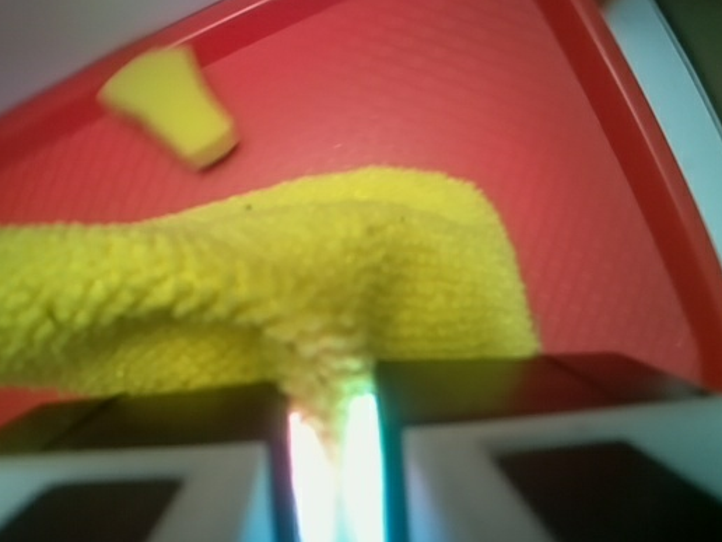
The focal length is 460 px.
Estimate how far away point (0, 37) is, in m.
0.201
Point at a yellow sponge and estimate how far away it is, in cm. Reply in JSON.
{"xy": [160, 90], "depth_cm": 21.6}
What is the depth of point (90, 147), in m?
0.241
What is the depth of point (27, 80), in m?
0.227
